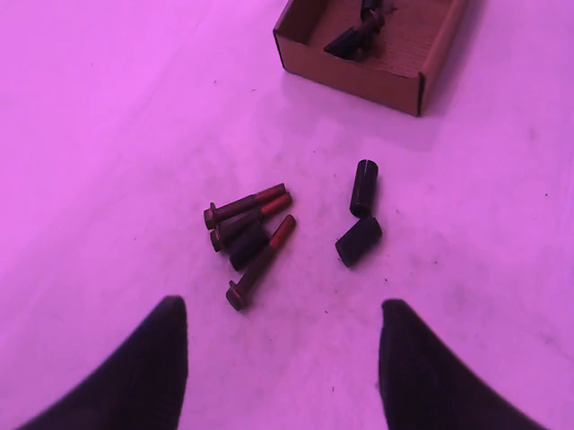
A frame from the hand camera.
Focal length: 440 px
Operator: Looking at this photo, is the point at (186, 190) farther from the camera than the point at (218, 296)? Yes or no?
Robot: Yes.
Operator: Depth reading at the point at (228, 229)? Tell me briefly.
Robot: Somewhere near 32.4cm.
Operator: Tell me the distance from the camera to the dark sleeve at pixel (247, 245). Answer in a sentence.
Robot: It's roughly 31.6cm from the lens.
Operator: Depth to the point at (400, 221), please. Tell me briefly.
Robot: Roughly 31.6cm.
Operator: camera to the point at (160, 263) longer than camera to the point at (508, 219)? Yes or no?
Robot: Yes.
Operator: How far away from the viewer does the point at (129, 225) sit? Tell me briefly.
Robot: Close to 37.1cm.
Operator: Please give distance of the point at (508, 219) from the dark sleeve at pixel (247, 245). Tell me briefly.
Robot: Around 17.9cm, point to point.
